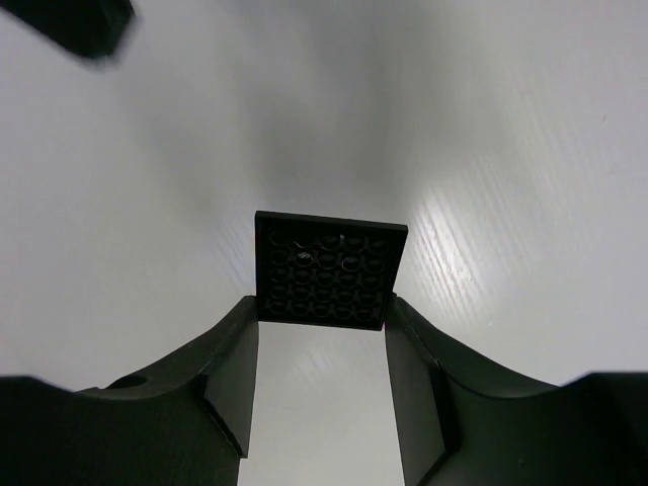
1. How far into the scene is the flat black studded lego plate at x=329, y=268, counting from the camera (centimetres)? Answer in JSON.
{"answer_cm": 13.2}
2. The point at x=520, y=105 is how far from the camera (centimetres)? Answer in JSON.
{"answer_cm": 19.5}
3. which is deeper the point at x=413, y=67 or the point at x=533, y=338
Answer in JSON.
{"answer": "point at x=533, y=338"}
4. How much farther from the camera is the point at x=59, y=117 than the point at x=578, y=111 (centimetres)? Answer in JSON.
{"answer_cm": 3.1}
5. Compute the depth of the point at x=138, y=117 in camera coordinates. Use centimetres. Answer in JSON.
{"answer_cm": 21.9}
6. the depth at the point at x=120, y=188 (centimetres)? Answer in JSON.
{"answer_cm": 23.4}
